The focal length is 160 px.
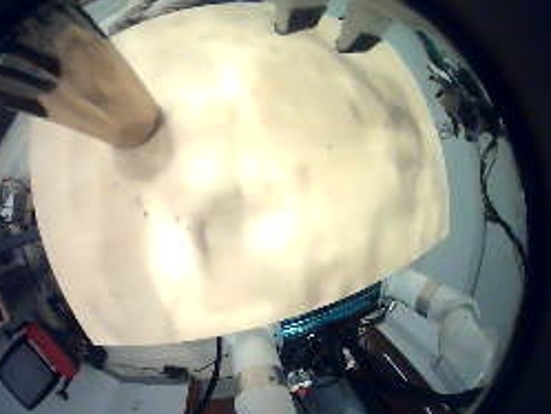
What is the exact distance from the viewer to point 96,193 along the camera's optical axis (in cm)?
17.6

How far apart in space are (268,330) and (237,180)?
0.330 metres

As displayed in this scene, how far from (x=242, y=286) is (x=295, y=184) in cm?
19.8

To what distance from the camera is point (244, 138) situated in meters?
0.258

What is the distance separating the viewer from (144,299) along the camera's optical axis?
0.205 m

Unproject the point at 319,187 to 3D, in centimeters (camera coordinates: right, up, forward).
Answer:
(7.8, 3.6, 30.2)

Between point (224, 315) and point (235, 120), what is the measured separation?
344 mm

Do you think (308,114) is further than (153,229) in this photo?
Yes

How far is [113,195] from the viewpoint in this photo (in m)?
0.189

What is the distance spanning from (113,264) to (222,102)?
1.119ft

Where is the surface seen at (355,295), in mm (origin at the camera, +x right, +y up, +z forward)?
(234, -226, 412)

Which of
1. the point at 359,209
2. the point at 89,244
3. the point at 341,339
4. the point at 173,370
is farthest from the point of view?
the point at 173,370

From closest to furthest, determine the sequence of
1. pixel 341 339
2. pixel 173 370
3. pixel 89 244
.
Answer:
pixel 89 244, pixel 341 339, pixel 173 370

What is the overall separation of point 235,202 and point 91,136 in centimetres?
22.2

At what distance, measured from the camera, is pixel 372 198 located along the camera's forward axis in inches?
13.58

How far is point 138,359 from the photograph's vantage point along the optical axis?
704 mm

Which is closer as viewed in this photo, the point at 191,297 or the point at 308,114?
the point at 191,297

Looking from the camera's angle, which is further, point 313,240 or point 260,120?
point 313,240

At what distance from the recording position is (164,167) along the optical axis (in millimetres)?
219

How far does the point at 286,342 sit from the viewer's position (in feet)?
1.209

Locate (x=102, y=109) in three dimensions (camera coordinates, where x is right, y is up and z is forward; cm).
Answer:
(-15.1, 11.0, 9.3)

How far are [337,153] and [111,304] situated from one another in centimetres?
53.1

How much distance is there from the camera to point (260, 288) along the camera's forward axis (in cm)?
27.5
